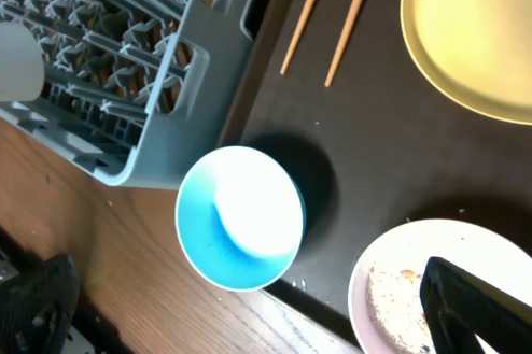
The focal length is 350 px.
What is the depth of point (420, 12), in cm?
27.2
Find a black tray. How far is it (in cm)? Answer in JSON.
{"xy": [394, 158], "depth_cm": 28.0}
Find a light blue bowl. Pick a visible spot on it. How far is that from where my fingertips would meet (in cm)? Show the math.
Where the fingertips would meet: at (243, 287), depth ~ 9.5 cm
Light blue bowl: at (239, 248), depth ~ 33.5 cm
Forward = object depth - fingertip depth = 33.5 - 9.5 = 24.0 cm
Right of the fingertips ~ -0.5 cm
Down from the fingertips ~ 5.1 cm
Distance = sqrt(forward**2 + right**2 + down**2) = sqrt(24.0**2 + (-0.5)**2 + 5.1**2) = 24.5 cm
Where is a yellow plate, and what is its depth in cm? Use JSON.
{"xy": [498, 19], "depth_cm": 25.1}
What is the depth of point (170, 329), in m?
0.373
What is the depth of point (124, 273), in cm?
40.7
